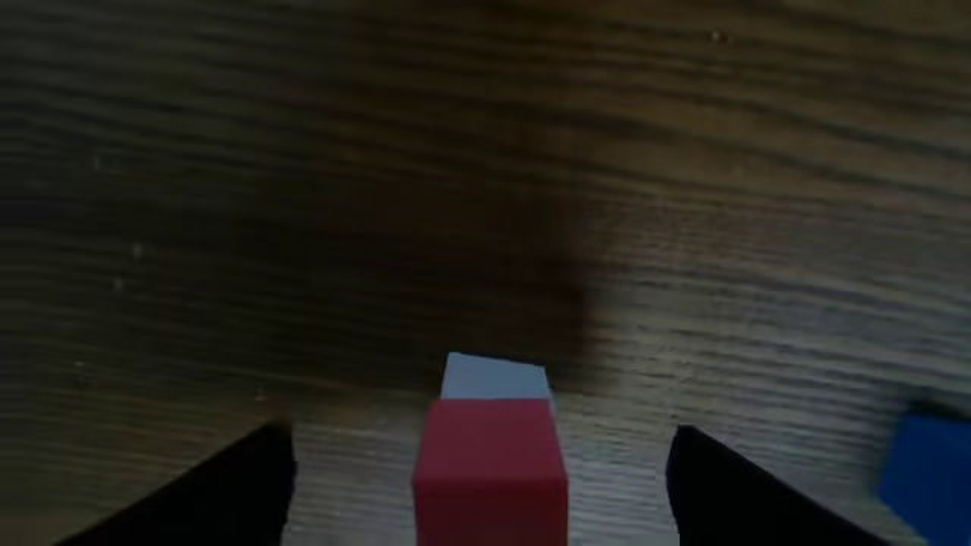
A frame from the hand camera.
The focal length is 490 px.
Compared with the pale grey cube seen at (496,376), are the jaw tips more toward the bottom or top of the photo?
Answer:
bottom
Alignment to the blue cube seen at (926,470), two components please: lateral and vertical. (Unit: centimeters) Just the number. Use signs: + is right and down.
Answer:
+11.2, +2.4
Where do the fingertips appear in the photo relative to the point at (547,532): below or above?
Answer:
above
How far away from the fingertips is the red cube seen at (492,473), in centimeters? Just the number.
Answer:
1.7
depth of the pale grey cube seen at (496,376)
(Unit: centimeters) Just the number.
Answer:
12.1
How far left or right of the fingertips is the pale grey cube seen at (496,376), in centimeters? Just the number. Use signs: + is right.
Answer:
+0.3
